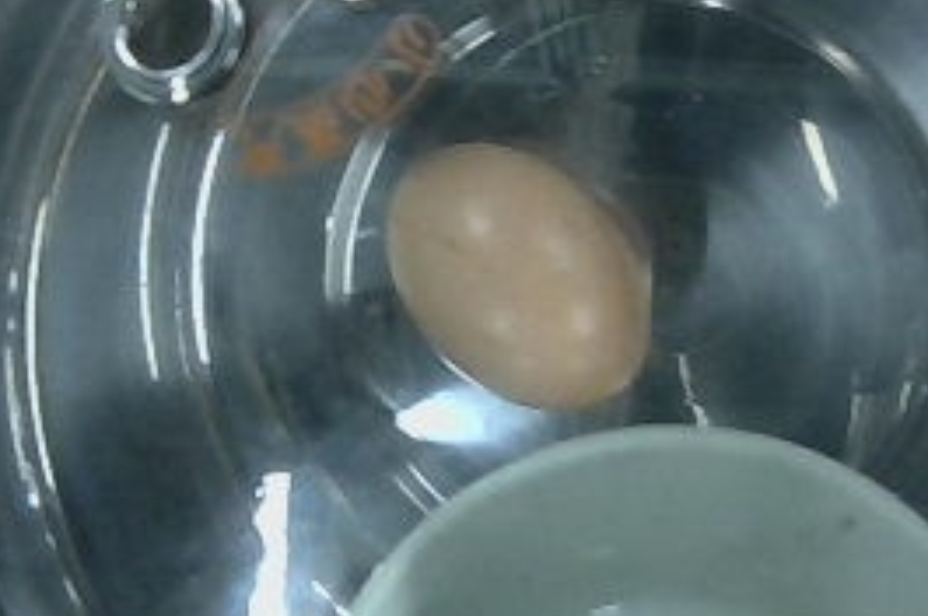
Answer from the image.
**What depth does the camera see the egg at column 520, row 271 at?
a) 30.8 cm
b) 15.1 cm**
a)

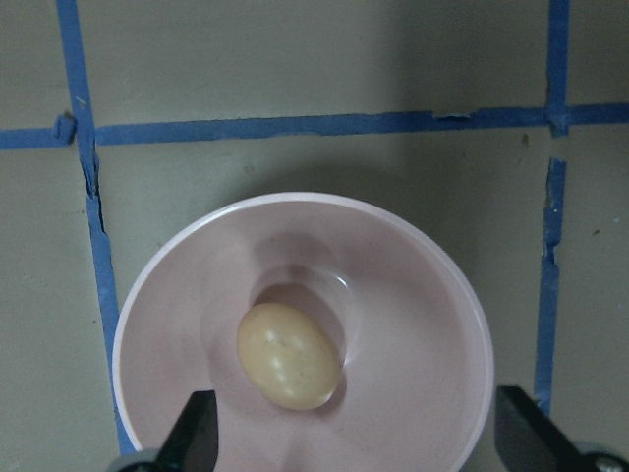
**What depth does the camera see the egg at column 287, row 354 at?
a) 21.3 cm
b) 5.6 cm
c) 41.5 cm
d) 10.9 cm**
a)

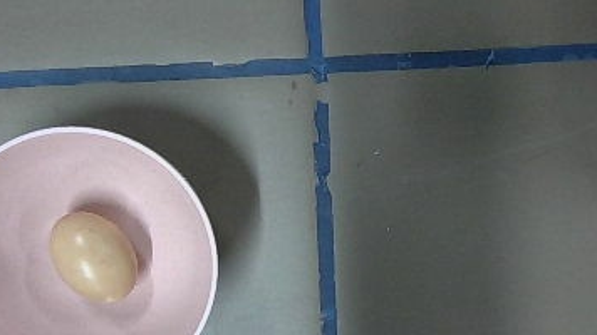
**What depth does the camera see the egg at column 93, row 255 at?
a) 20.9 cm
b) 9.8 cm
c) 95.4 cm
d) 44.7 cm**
d)

